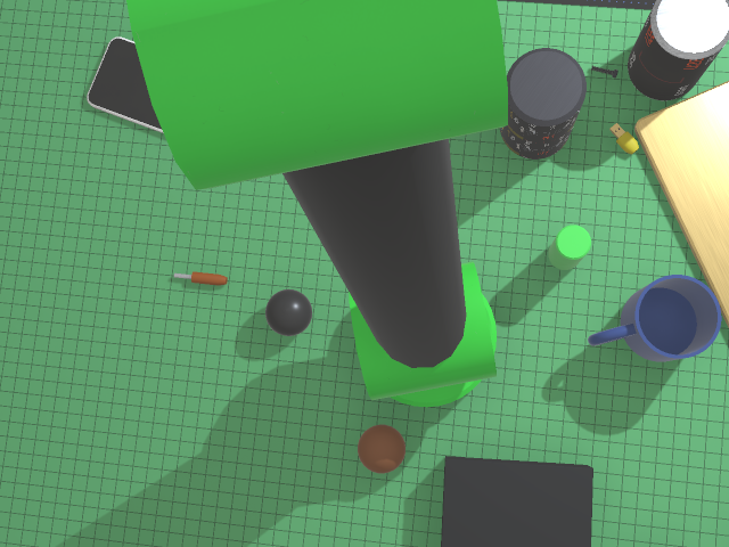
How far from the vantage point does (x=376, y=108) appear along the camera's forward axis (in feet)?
0.984

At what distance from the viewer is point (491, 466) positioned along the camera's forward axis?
0.854 metres

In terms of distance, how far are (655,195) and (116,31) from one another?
21.31 inches

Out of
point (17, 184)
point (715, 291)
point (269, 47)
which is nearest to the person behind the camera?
point (269, 47)

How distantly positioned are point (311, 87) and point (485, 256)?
64.2cm

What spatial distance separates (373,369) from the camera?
781 mm

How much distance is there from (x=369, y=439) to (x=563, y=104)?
1.078 ft

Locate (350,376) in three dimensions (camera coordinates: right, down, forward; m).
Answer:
(-0.013, 0.095, 0.919)

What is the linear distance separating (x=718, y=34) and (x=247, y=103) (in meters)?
0.616

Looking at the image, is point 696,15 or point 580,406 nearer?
point 696,15

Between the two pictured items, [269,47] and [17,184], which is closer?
[269,47]

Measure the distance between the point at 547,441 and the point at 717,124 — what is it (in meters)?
0.325

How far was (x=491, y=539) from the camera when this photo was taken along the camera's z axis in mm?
847

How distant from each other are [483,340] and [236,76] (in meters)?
0.512

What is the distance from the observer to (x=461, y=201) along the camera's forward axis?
3.048ft

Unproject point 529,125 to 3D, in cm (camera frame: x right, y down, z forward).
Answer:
(13.5, -12.1, 82.0)

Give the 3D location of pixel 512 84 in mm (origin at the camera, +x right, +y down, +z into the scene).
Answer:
(120, -154, 813)

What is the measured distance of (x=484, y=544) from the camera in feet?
2.778

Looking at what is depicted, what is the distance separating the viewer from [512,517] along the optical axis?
847 millimetres

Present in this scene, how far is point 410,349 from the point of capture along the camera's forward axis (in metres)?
0.705

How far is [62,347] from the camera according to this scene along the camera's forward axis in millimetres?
948

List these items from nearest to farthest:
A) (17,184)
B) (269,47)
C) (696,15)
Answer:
(269,47), (696,15), (17,184)

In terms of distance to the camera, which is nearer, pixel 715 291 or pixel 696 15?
pixel 696 15
